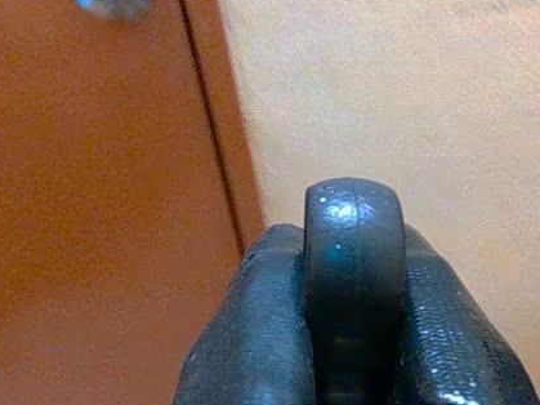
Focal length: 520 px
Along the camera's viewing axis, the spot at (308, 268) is 6.8 cm out.
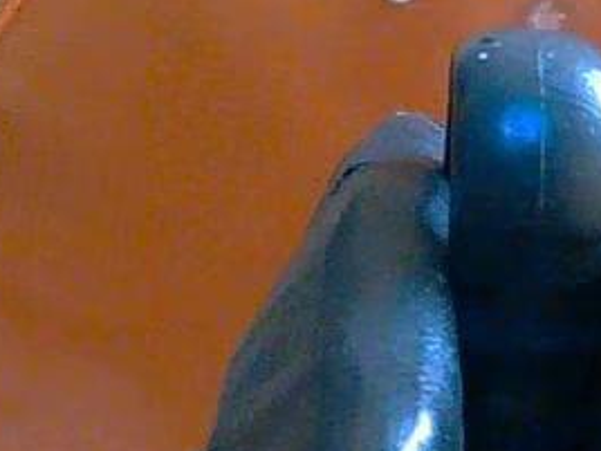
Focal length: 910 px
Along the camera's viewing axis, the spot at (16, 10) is 94.7 cm out.
